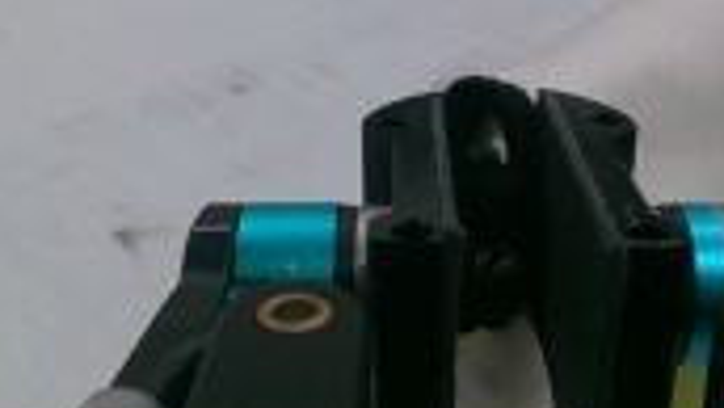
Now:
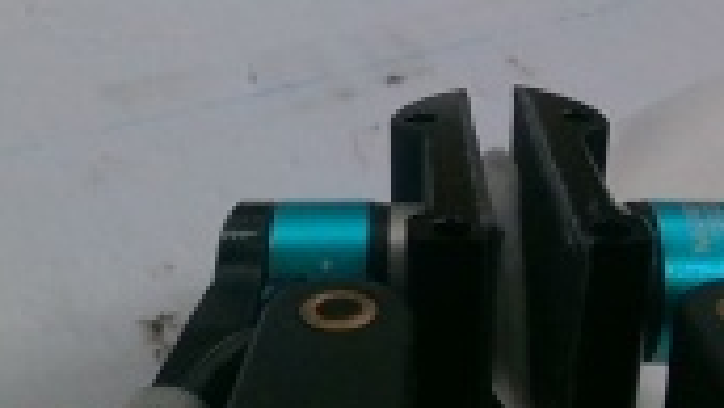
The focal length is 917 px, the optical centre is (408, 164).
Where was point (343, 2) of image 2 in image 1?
[193, 54]
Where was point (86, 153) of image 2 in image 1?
[49, 161]
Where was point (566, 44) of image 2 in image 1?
[353, 52]
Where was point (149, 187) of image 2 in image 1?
[95, 171]
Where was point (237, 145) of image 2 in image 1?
[145, 141]
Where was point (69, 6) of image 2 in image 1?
[9, 87]
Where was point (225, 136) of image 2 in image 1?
[136, 138]
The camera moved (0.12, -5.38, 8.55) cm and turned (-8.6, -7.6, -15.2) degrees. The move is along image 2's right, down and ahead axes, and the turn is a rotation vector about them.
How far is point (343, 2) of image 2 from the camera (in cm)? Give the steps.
In image 1: (193, 54)
Lens distortion: small
Without the rotation = (193, 54) rotated by (8.6, 7.6, 15.2) degrees = (367, -122)
Parallax in y = -122 - 2 = -124 px
Pixels from centre = -122 - 164 = -286 px
Depth = (focal length * move down - pixels from centre * move ahead) / parallax = (917 * (-5.38) - (-286) * 8.55) / (-124) = (-4933.46 - (-2445.3)) / (-124) = -2488.16 / (-124) = 20.1 cm
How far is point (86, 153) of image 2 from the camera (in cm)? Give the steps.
In image 1: (49, 161)
Lens distortion: small
Without the rotation = (49, 161) rotated by (8.6, 7.6, 15.2) degrees = (207, -50)
Parallax in y = -50 - 153 = -203 px
Pixels from centre = -50 - 164 = -214 px
Depth = (focal length * move down - pixels from centre * move ahead) / parallax = (917 * (-5.38) - (-214) * 8.55) / (-203) = (-4933.46 - (-1829.7)) / (-203) = -3103.76 / (-203) = 15.3 cm
